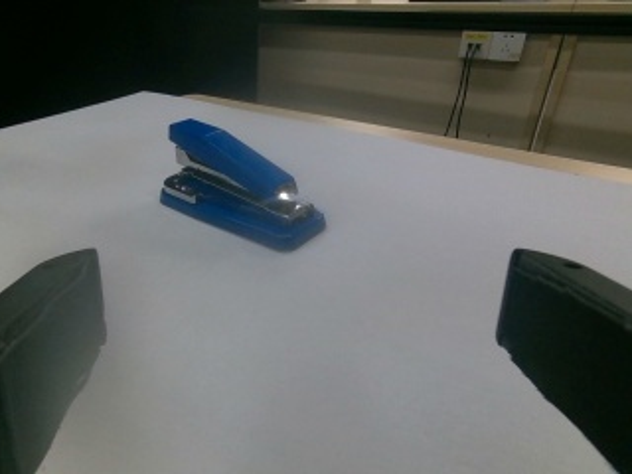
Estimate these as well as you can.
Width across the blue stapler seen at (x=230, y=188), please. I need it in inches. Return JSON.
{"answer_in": 2.2}
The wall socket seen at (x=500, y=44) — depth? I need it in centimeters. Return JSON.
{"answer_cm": 124.4}
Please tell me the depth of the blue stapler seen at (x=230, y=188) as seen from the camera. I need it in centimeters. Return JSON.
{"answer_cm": 30.8}
